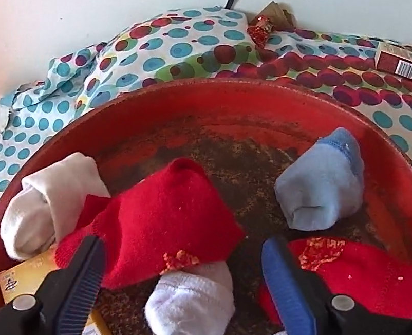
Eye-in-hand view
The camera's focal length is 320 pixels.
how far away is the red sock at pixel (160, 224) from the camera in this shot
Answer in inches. 6.4 inches, roughly.
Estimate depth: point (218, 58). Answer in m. It's about 0.326 metres away.
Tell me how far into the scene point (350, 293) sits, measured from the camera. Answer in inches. Somewhere near 5.8 inches.
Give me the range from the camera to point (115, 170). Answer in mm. About 255 millimetres from the camera.
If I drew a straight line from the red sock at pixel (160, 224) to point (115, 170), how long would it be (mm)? Looks like 108 millimetres.
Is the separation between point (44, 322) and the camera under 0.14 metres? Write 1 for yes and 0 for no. 1
